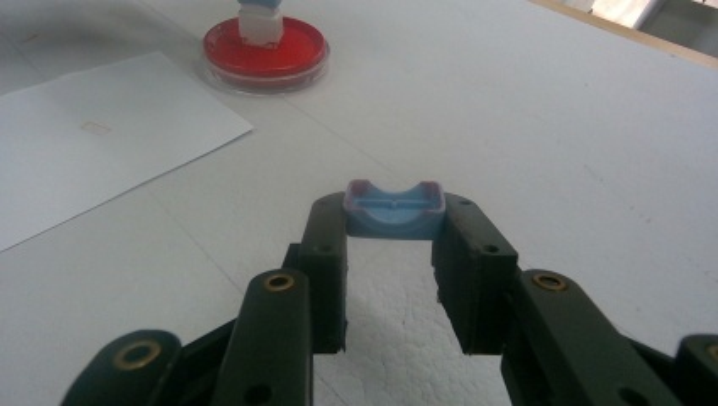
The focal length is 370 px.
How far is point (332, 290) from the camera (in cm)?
6.5
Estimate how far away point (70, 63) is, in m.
0.22
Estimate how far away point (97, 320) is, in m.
0.12
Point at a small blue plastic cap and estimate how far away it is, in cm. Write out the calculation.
Location: (397, 215)
Edge pixels: (344, 208), (444, 211)
Size in the image = √((444 − 344)² + (211 − 208)²) = 100 px
Actual size ≈ 2.3 cm
Distance = focal length × actual size ÷ size in the image = 370 × 2.3 ÷ 100 = 8.5 cm
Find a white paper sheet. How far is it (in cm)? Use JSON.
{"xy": [115, 122], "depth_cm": 18.8}
